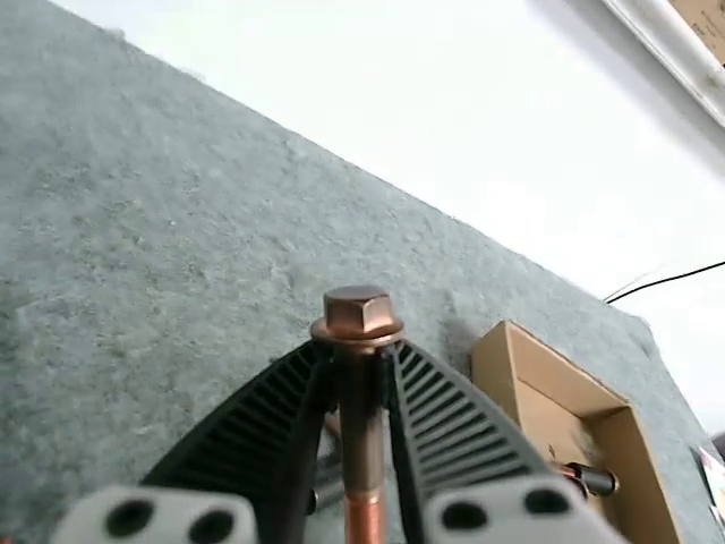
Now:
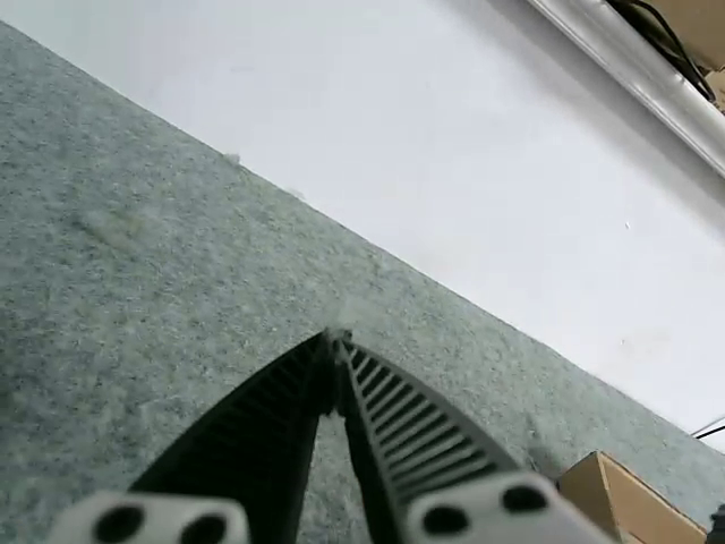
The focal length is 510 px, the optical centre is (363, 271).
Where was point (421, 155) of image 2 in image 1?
[330, 25]
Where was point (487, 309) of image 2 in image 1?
[410, 193]
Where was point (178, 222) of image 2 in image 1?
[50, 112]
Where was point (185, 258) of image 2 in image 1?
[61, 152]
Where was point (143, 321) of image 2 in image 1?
[13, 222]
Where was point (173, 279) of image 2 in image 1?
[49, 174]
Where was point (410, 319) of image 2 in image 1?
[327, 205]
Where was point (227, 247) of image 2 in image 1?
[112, 137]
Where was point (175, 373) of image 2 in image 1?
[56, 274]
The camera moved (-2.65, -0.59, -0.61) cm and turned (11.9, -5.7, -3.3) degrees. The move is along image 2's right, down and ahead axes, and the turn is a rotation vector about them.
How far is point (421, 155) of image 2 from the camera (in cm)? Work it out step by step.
Match in image 1: (330, 25)
Lens distortion: small
With the camera's turn undone = (330, 25) rotated by (-11.9, 5.7, 3.3) degrees = (392, 145)
Shift in x = 392 − 421 = -29 px
Pixels from centre = 392 − 363 = 29 px
Depth = (focal length × move right − pixels from centre × move ahead) / shift = (510 × (-2.65) − 29 × (-0.61)) / (-29) = (-1351.5 − (-17.69)) / (-29) = -1333.81 / (-29) = 46.0 cm
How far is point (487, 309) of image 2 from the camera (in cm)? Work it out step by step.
Match in image 1: (410, 193)
Lens distortion: small
With the camera's turn undone = (410, 193) rotated by (-11.9, 5.7, 3.3) degrees = (463, 304)
Shift in x = 463 − 487 = -24 px
Pixels from centre = 463 − 363 = 100 px
Depth = (focal length × move right − pixels from centre × move ahead) / shift = (510 × (-2.65) − 100 × (-0.61)) / (-24) = (-1351.5 − (-61)) / (-24) = -1290.5 / (-24) = 53.8 cm
